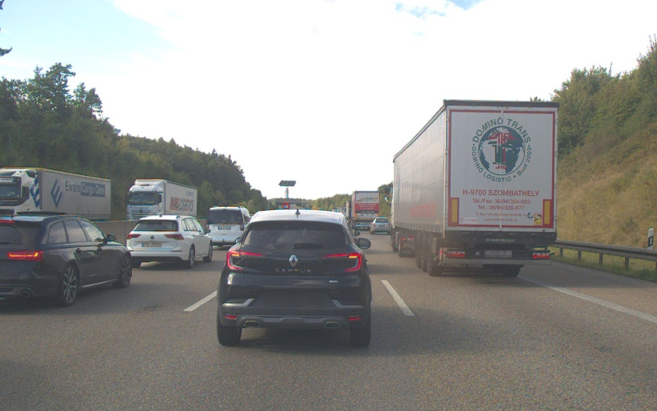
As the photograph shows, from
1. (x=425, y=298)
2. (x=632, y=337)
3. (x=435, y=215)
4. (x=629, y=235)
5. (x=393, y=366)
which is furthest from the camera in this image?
(x=629, y=235)

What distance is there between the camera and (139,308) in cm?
1109

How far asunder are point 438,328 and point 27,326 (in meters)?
5.58

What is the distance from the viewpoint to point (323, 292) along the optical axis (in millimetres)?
7308

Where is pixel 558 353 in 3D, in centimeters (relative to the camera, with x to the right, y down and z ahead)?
(262, 160, 758)

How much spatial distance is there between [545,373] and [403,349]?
67.2 inches

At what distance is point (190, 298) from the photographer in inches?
489

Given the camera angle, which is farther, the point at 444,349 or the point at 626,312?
the point at 626,312

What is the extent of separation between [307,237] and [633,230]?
24595 mm

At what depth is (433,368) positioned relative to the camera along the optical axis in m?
6.78

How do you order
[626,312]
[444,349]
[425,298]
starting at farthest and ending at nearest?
1. [425,298]
2. [626,312]
3. [444,349]

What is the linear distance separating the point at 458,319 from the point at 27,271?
6.53 m

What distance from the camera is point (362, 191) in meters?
69.6

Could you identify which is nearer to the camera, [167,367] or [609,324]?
[167,367]

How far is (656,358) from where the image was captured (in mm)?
7355

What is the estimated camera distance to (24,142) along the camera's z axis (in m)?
80.9

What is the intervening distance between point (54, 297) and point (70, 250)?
85cm

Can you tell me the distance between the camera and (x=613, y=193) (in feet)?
120

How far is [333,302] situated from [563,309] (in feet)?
18.8

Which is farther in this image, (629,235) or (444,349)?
(629,235)

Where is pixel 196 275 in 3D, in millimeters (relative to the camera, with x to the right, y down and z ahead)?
(-3352, 1694, 17265)

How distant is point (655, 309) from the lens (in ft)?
37.3

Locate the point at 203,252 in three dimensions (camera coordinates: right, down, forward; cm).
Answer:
(-378, 135, 2063)
